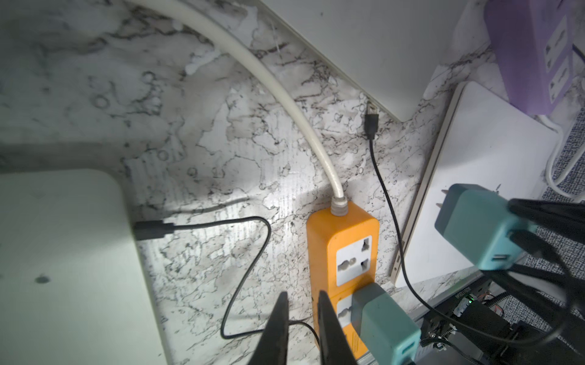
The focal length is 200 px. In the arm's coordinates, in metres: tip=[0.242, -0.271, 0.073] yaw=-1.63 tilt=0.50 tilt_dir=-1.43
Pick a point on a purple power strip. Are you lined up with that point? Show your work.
Purple power strip: pixel (529, 26)
Going straight down, the gripper lands at: (263, 240)
Error right in the image ≈ 0.230 m
Error up in the image ≈ 0.135 m
Image right, in the arm's axes = (cos(yaw), sin(yaw)) = (cos(-1.63), sin(-1.63)) = (-0.059, -0.998)
Image up, in the arm's axes = (-sin(yaw), cos(yaw)) = (0.998, -0.059)
Move = error right × image right + error up × image up = 0.230 × (-0.059, -0.998) + 0.135 × (0.998, -0.059) = (0.121, -0.238) m
Target = tip + move = (0.242, -0.271) + (0.121, -0.238) = (0.363, -0.509) m
Distance to move = √(0.121² + (-0.238)²) = 0.267 m
Lined up (within 0.02 m)? 0.267 ≥ 0.02, so no
